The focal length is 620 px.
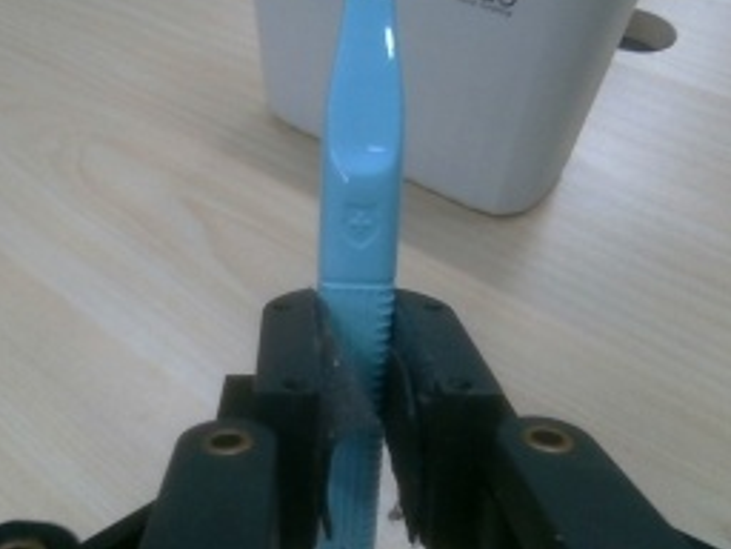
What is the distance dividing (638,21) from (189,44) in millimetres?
263

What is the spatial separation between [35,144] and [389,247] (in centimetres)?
26.8

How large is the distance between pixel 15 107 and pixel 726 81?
37.6 centimetres

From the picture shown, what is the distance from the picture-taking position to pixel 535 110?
0.749 feet

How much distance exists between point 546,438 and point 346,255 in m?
0.04

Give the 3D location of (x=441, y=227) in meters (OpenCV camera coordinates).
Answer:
(0.031, -0.020, 0.272)

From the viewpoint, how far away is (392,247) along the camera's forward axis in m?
0.09

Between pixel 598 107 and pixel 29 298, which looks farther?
pixel 598 107

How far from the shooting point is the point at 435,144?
259 millimetres

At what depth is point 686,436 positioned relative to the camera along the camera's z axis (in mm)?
216

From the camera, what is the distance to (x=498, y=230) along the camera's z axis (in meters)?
0.27

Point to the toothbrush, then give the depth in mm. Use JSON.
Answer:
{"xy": [364, 230], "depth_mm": 91}

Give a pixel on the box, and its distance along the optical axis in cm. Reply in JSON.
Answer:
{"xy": [492, 75], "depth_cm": 22.2}

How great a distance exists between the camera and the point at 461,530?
78mm

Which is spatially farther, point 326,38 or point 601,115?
point 601,115

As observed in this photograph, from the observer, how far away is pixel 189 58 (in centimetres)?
34.6

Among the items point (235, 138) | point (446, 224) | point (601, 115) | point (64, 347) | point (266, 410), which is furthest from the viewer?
point (601, 115)

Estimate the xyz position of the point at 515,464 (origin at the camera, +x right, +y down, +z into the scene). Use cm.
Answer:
(1.6, 2.0, 6.7)

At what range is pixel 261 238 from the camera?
0.26m
